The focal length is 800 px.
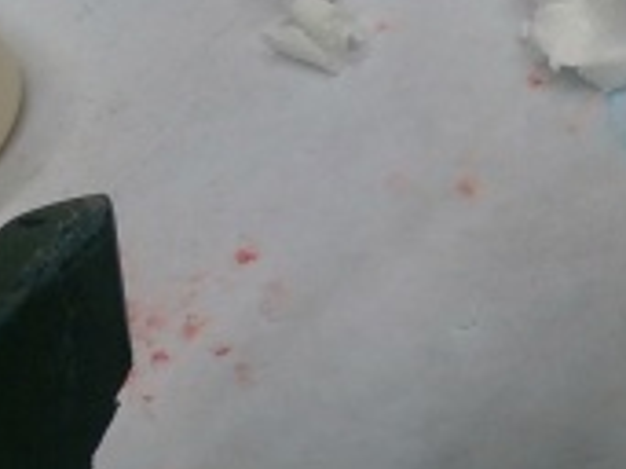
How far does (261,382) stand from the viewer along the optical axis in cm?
14.3

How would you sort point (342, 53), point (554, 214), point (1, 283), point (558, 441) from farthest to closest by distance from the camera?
point (342, 53), point (554, 214), point (558, 441), point (1, 283)

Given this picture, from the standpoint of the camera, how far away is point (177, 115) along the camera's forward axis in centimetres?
19.2

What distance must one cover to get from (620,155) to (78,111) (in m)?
0.131

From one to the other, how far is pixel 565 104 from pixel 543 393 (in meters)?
0.062

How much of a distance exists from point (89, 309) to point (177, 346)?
0.057 meters

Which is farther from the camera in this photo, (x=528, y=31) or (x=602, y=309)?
(x=528, y=31)

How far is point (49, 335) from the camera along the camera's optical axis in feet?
0.285

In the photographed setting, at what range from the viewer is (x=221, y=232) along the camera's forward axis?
167mm

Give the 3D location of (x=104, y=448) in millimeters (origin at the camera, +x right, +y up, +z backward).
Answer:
(-38, -39, -146)

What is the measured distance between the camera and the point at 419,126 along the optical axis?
16.6 cm

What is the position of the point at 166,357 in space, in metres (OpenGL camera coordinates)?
(-0.028, -0.024, -0.153)

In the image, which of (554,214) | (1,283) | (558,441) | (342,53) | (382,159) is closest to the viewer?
(1,283)

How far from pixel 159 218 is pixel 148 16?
0.233 feet

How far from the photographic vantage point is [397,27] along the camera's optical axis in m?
0.186

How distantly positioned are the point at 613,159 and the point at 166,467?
99mm

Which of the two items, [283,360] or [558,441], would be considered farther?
[283,360]

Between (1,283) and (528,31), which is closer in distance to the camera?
(1,283)

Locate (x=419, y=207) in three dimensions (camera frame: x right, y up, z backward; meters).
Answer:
(0.021, 0.005, -0.154)

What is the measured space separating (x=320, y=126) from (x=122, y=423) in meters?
0.074

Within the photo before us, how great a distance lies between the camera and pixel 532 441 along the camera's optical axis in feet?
0.397

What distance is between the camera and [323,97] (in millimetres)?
180

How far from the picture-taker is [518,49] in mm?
170
